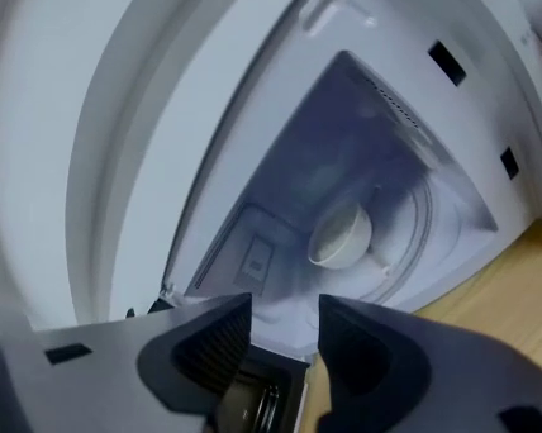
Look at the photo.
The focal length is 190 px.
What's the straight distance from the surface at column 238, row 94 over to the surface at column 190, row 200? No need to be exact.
Somewhere around 8 cm.
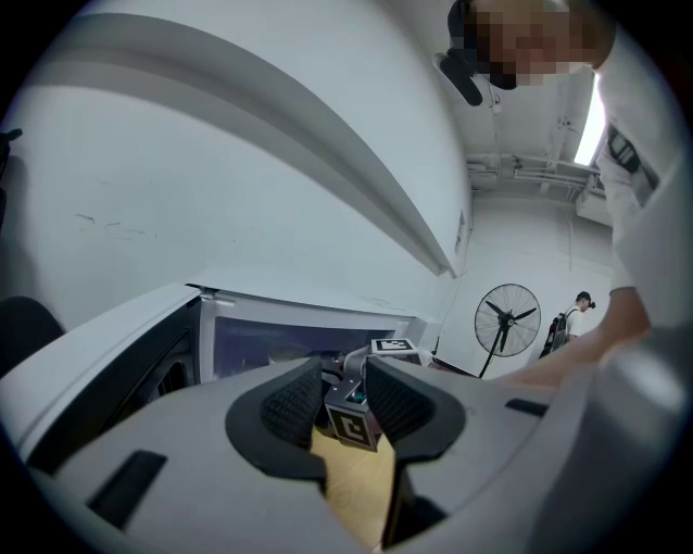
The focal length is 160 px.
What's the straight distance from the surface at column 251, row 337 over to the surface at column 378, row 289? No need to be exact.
Somewhere around 84 cm.
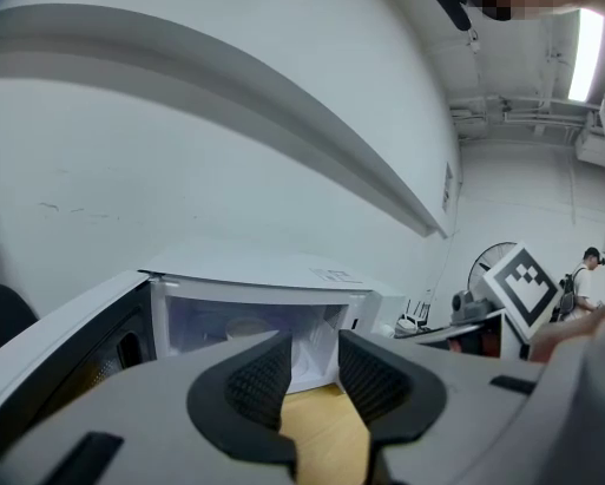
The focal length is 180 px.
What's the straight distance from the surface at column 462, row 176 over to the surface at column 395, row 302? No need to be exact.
Somewhere around 318 cm.
